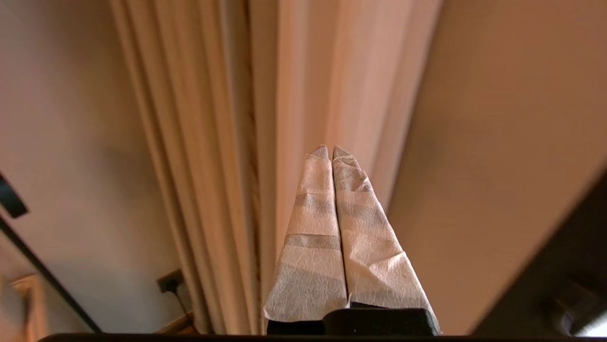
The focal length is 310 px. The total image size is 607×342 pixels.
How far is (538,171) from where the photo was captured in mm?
320

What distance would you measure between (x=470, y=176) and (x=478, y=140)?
0.159 feet

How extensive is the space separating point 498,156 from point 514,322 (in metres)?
0.326

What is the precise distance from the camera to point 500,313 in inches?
20.26

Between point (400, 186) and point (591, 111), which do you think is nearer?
point (591, 111)

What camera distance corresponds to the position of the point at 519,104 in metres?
0.313

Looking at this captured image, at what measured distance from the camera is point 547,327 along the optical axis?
0.457 metres

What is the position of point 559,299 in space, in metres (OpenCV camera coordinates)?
(0.357, 0.164, 0.428)

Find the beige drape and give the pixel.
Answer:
(213, 166)

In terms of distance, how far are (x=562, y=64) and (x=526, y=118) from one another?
5.6 cm

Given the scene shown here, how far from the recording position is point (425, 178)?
0.437m

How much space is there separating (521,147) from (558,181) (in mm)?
48

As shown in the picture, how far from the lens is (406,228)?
50.0 cm

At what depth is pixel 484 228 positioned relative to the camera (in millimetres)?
392

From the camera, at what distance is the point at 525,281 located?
1.503 ft

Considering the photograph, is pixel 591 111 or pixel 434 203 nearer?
pixel 591 111

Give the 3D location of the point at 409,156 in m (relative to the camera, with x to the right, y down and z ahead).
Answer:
(0.152, -0.034, 0.447)
